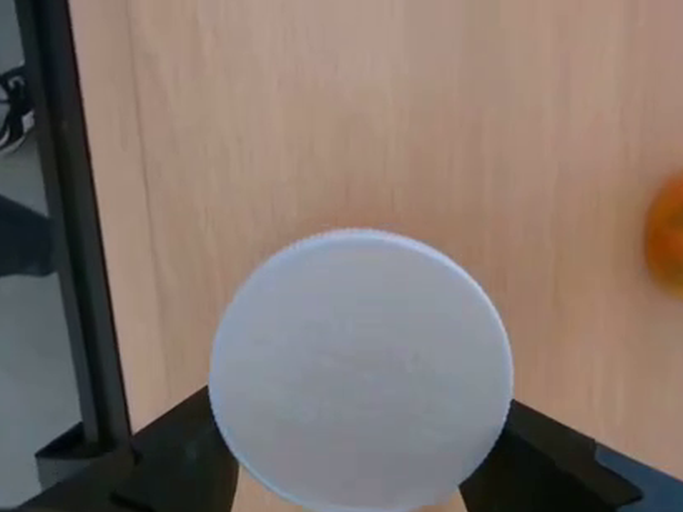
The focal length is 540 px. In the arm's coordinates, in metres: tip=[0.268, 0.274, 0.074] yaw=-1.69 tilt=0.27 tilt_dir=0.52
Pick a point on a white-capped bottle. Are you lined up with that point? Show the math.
White-capped bottle: at (363, 369)
Spot straight below the gripper: (350, 395)
Error right in the picture: about 0.004 m
Error up in the picture: about 0.014 m
Picture right, in the arm's axes = (cos(yaw), sin(yaw)) = (cos(-1.69), sin(-1.69)) = (-0.119, -0.993)
Picture up, in the arm's axes = (-sin(yaw), cos(yaw)) = (0.993, -0.119)
Move = error right * picture right + error up * picture up = 0.004 * (-0.119, -0.993) + 0.014 * (0.993, -0.119) = (0.013, -0.006) m
Target = tip + move = (0.268, 0.274) + (0.013, -0.006) = (0.281, 0.268) m
Distance to move = sqrt(0.013^2 + (-0.006)^2) = 0.014 m
Lined up (within 0.02 m)? 0.014 < 0.02, so yes
